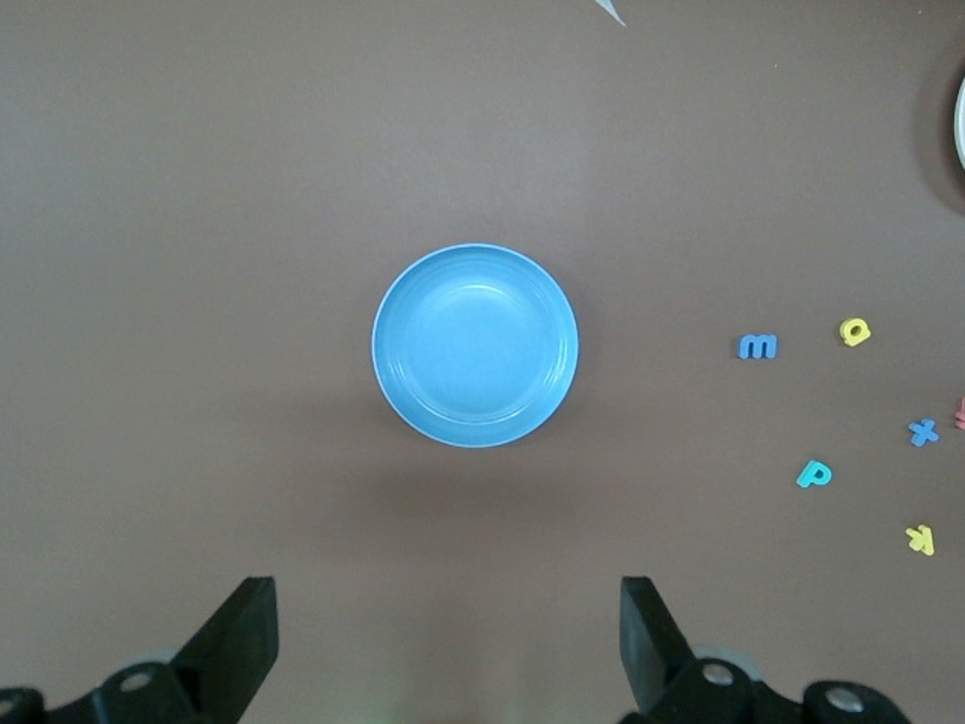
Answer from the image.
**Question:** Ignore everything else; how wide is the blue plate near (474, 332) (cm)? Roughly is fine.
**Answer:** 20cm.

